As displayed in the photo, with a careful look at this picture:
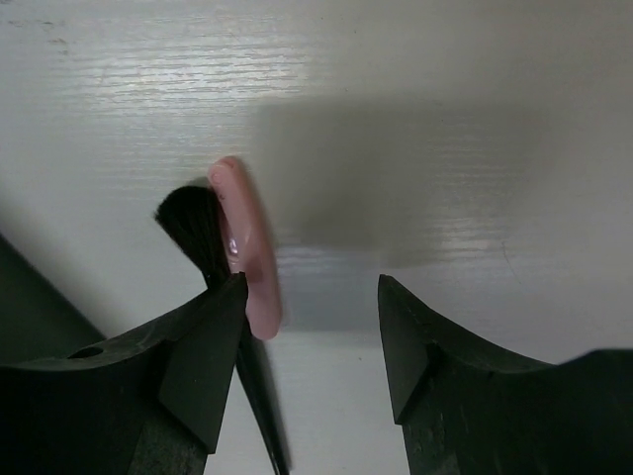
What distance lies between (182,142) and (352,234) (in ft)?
0.233

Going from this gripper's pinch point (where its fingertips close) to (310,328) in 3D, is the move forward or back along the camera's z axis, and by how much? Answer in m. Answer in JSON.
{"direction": "forward", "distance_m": 0.023}

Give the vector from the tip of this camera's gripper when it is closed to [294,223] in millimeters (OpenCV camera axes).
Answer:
(-6, -23, 1)

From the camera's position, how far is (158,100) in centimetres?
13.2

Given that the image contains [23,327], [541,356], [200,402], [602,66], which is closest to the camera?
[200,402]

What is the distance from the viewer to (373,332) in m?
0.172

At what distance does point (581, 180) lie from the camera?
5.43 inches

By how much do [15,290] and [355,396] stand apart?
154 millimetres

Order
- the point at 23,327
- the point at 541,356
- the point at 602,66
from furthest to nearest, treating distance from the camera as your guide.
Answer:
the point at 541,356, the point at 23,327, the point at 602,66

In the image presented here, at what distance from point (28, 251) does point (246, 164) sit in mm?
104

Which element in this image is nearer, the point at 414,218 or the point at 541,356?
the point at 414,218

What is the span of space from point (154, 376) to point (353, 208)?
0.093 meters

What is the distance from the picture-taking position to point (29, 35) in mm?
125

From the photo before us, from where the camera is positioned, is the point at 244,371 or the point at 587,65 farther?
the point at 244,371

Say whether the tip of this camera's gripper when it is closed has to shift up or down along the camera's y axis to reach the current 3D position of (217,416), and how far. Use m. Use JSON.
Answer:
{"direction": "down", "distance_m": 0.034}

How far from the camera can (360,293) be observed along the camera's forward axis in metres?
0.163

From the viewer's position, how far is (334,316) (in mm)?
169

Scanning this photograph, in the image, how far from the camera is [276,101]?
0.131 meters

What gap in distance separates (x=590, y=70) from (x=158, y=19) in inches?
5.45

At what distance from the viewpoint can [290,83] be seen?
128 mm

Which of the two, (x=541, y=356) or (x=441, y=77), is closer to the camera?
(x=441, y=77)

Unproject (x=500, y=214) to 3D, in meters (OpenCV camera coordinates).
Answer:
(0.066, -0.008, 0.145)

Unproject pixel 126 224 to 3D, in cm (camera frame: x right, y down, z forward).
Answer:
(-7.9, -0.4, 15.4)

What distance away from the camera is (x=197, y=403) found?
0.096m

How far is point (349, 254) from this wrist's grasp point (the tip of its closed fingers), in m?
0.020

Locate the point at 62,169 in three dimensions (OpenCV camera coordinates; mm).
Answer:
(-99, -24, 145)

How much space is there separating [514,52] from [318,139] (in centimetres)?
6.8
